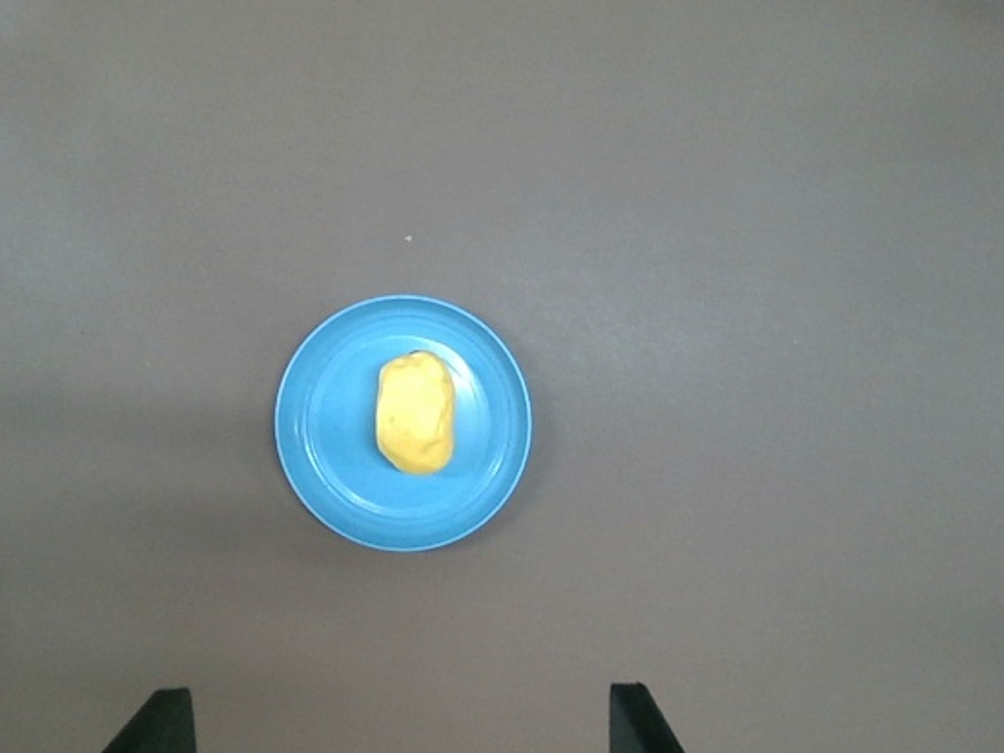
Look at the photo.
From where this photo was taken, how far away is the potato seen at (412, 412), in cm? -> About 51.0 centimetres
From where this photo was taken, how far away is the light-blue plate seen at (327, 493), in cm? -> About 55.6 centimetres
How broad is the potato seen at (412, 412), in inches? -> About 2.2 inches
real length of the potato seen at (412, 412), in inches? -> About 3.5 inches
